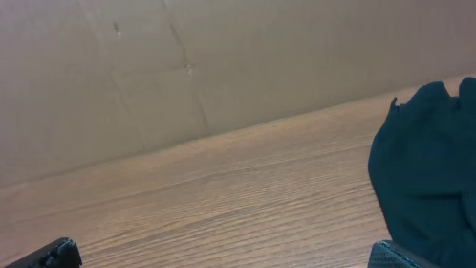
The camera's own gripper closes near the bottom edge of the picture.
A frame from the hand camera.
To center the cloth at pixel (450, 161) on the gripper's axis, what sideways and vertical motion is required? Right 265 millimetres, down 99 millimetres
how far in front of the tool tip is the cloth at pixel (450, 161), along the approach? 250 millimetres
